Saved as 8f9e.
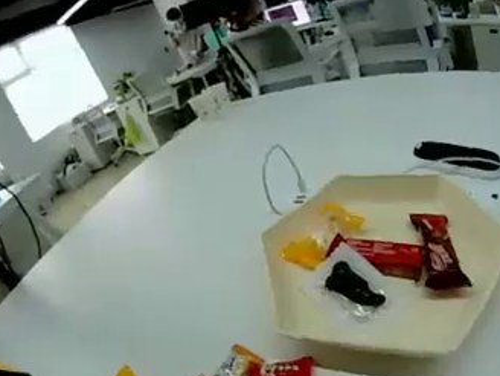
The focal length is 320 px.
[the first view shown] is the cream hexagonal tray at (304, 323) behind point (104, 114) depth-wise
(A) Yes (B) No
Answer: B
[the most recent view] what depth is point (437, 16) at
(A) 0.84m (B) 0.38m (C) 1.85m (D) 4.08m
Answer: C
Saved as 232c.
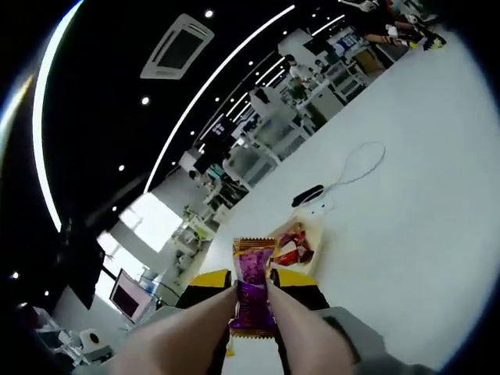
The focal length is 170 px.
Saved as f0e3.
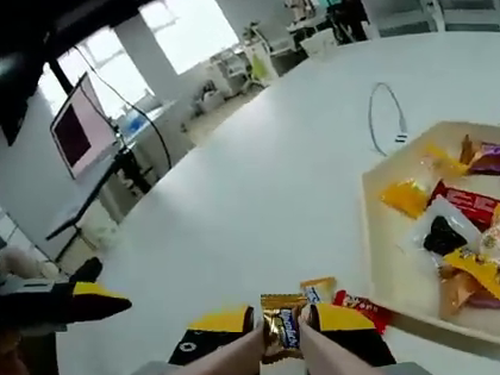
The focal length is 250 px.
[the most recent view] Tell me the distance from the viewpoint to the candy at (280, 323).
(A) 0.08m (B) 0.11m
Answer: B
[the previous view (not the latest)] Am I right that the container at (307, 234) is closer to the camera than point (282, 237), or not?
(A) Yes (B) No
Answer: A
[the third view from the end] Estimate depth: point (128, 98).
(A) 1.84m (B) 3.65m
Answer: B
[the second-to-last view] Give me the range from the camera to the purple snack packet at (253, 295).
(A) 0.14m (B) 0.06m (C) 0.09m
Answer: C
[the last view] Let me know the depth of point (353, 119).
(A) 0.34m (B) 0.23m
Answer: A
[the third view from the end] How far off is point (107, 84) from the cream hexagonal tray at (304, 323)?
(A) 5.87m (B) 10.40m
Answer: A
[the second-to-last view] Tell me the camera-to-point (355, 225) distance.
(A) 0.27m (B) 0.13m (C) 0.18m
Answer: A
